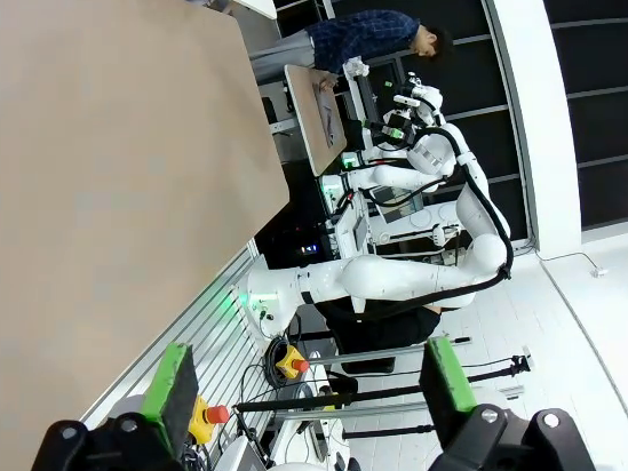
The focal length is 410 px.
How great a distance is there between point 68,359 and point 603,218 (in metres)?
5.285

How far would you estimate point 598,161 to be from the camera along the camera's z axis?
12.993 feet

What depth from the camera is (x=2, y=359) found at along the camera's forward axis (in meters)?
0.323

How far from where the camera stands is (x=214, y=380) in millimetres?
944

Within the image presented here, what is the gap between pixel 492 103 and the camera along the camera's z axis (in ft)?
14.249

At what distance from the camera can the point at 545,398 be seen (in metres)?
2.288

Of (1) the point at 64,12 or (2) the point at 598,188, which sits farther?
(2) the point at 598,188

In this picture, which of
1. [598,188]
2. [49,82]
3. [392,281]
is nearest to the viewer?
[49,82]

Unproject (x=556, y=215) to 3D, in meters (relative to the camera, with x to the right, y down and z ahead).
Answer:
(2.775, -0.228, 4.203)

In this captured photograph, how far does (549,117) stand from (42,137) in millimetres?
4732

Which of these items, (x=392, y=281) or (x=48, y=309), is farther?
(x=392, y=281)

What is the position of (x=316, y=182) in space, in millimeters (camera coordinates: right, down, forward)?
(12, -285, 2218)

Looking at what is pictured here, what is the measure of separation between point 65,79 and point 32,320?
32.2 centimetres

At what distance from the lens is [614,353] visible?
2301 mm

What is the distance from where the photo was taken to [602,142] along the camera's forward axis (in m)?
3.893

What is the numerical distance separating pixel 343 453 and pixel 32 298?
4.918 ft

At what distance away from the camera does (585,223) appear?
420.9cm

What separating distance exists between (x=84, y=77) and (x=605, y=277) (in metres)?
4.198

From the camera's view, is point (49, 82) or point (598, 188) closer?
point (49, 82)

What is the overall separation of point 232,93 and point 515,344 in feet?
9.683

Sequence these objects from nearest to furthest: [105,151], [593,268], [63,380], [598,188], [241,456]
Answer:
[63,380] < [105,151] < [241,456] < [593,268] < [598,188]

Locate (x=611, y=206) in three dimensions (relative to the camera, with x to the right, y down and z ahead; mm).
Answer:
(3545, -346, 4063)

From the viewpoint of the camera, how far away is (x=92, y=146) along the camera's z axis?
1.679 ft
